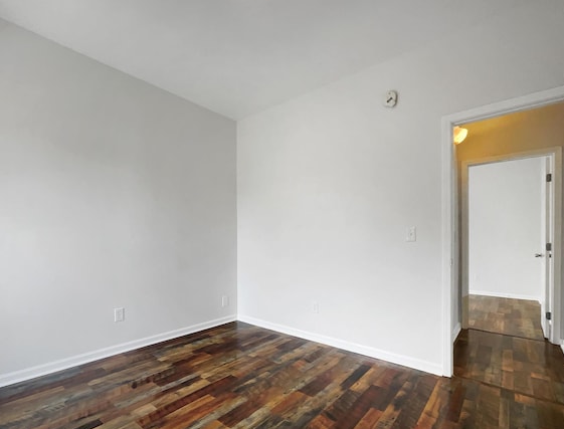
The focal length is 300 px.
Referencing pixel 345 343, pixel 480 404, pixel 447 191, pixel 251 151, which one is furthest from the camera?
pixel 251 151

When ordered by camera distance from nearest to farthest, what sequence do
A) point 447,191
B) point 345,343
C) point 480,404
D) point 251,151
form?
point 480,404
point 447,191
point 345,343
point 251,151

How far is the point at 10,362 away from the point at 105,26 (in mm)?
2691

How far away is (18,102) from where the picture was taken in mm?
2320

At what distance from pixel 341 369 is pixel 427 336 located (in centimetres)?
77

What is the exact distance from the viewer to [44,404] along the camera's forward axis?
2.01 metres

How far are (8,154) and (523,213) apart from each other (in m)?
7.01

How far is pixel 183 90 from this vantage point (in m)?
3.30

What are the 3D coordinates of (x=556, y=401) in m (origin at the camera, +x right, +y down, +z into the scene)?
(1.86, 1.27, 2.11)

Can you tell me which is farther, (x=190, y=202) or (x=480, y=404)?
(x=190, y=202)

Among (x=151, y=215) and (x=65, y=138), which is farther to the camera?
(x=151, y=215)

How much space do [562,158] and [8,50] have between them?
16.5 ft

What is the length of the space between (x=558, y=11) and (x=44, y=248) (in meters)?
4.11

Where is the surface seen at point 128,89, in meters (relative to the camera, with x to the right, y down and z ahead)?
(-1.55, -1.26, 2.98)

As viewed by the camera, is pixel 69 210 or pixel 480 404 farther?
pixel 69 210

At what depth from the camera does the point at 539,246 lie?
522 centimetres

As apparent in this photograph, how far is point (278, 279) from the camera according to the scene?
141 inches

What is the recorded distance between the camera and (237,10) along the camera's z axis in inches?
84.0

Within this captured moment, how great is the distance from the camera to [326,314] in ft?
10.3

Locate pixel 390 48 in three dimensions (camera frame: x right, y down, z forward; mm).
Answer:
(920, -1412, 2579)

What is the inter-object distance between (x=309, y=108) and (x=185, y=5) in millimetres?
1614

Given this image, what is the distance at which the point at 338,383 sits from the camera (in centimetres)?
234

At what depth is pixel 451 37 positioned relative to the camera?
2.41 metres
